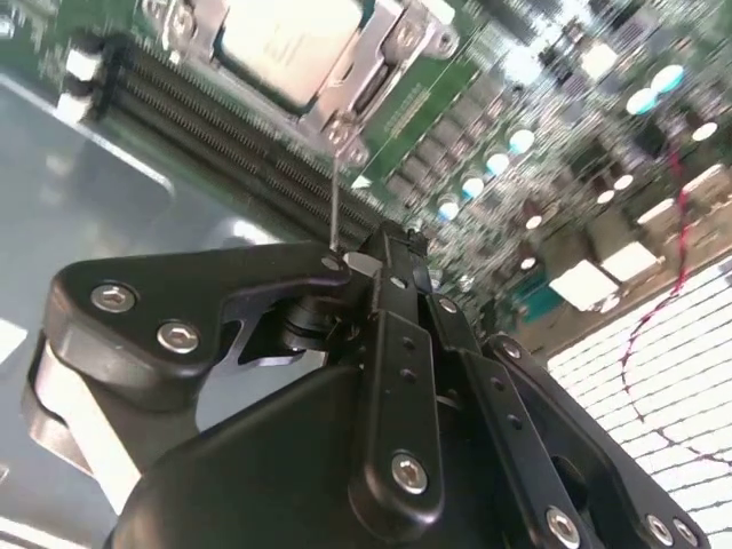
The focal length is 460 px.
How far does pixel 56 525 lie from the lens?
112 mm

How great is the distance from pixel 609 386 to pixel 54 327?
0.567ft

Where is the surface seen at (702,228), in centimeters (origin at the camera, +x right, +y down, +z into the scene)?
(12.6, -1.6, 16.6)

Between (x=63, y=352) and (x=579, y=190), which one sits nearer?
(x=63, y=352)

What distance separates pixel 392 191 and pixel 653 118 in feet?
0.336

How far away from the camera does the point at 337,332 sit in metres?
0.112

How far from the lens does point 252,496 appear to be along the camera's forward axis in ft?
0.182

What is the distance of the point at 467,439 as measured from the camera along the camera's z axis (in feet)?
0.272

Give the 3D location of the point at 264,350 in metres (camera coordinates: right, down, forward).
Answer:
(-0.023, 0.018, 0.104)

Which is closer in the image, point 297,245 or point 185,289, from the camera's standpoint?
point 185,289

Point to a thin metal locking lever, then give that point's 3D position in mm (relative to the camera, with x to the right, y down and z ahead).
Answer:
[335, 195], at (-13, -35, 206)

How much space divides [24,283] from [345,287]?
0.115 meters

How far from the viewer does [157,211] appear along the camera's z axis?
0.651 feet

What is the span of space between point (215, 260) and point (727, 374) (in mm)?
150

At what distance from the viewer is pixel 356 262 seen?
0.415 ft

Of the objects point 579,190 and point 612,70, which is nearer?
point 612,70

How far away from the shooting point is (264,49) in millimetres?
165

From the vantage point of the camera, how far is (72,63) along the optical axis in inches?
6.69

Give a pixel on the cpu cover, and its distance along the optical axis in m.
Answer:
[373,62], 0.164 m
